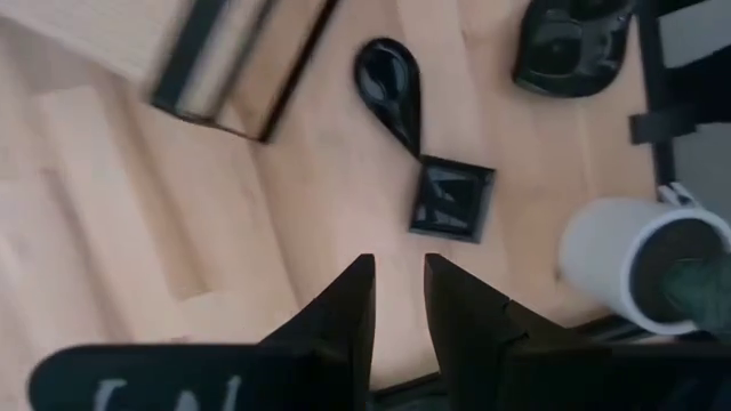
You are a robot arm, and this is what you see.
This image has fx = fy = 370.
Would it be wrong to say the part of the white pot at (610, 228) is in the right half of the picture?
no
Would a person facing the camera need to reach to their left to get the white pot at (610, 228)?
yes
